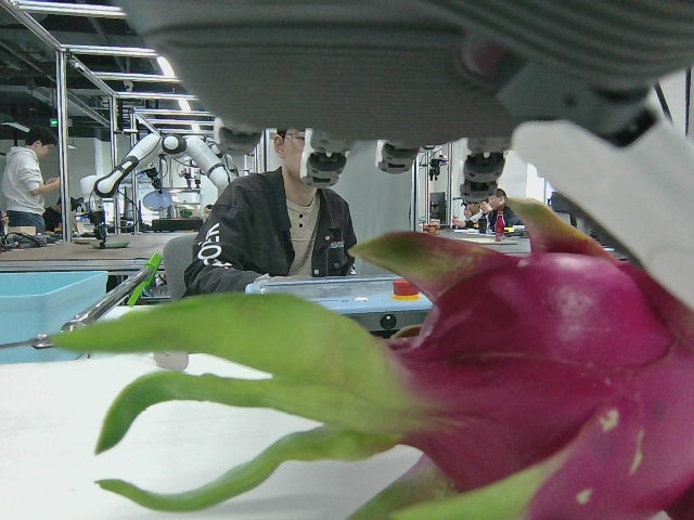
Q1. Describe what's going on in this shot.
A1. A magenta dragon fruit with green scales fills the lower right, with grey robot gripper parts hanging above it. Behind it, a person in a dark jacket sits near a light blue bin on the left. Farther back there are other people, a white robot arm and metal framing.

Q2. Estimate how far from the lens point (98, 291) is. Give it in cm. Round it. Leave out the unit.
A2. 71

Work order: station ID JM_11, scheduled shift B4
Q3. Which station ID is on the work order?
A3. JM_11

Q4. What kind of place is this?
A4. an indoor robotics lab or workshop

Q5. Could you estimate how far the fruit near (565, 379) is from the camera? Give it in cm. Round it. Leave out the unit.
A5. 12

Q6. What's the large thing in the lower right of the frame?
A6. It's a dragon fruit with magenta skin and green-tipped scales.

